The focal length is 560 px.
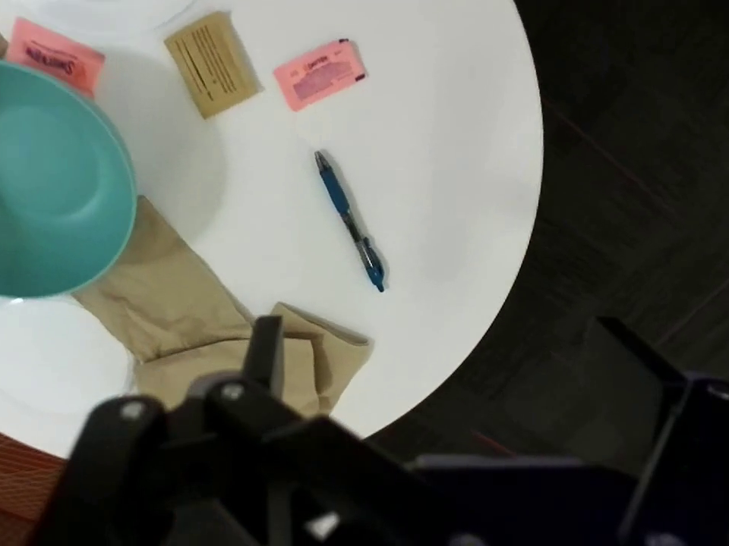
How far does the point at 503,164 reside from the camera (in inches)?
18.97

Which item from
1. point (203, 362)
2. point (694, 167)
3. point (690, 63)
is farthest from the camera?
point (694, 167)

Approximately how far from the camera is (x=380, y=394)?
57.9 cm

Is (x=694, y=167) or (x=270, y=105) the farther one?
(x=694, y=167)

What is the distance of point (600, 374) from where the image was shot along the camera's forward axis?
0.156 m

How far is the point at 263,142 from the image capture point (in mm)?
439

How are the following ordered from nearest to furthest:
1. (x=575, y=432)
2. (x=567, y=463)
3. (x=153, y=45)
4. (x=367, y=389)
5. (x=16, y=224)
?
(x=567, y=463), (x=153, y=45), (x=16, y=224), (x=367, y=389), (x=575, y=432)

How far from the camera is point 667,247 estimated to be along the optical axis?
55.01 inches

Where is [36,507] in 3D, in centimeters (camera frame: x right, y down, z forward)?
(-58.5, 42.0, 95.7)

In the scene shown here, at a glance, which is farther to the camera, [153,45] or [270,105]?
[270,105]

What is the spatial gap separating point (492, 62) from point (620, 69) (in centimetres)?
89.3

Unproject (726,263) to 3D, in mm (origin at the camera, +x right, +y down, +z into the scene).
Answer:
(891, -23, 1445)

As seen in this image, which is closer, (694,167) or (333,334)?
(333,334)

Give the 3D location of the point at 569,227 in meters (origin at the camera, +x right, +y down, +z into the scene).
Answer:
(0.474, -0.107, 1.330)

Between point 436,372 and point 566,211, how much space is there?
0.863 metres

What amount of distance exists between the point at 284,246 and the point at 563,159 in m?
0.942

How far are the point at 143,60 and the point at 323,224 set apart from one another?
0.188 metres

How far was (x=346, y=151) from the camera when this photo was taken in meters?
0.454

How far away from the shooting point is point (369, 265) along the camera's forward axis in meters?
0.494

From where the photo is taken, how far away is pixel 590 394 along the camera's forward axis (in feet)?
5.176

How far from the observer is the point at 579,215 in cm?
131.8

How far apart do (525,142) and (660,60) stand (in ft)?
3.002

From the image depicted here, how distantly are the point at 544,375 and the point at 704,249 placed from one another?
49.2 centimetres
